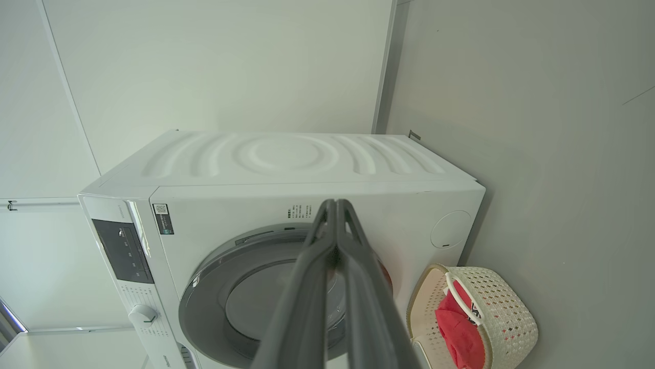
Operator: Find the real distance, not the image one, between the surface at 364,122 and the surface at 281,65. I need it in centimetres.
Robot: Estimated: 38.7cm.
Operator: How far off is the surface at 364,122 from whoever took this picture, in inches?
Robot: It's roughly 41.3in from the lens.
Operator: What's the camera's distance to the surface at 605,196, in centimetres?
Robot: It's about 30.3cm away.
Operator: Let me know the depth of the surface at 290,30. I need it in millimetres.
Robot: The surface at 290,30 sits about 858mm away.
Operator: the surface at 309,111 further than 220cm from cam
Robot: no
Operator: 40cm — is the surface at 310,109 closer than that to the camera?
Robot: no
